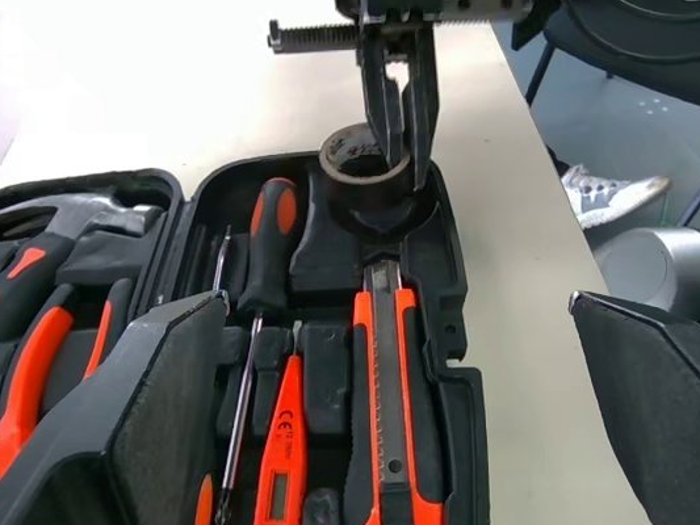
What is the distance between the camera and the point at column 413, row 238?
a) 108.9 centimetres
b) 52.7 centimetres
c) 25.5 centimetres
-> c)
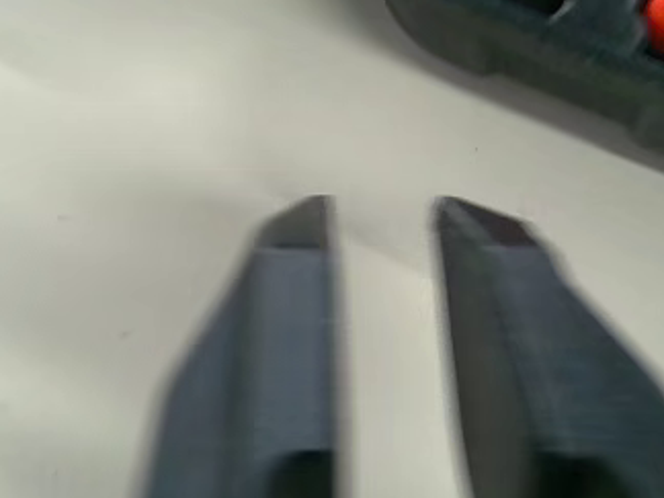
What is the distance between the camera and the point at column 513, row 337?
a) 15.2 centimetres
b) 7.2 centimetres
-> b)
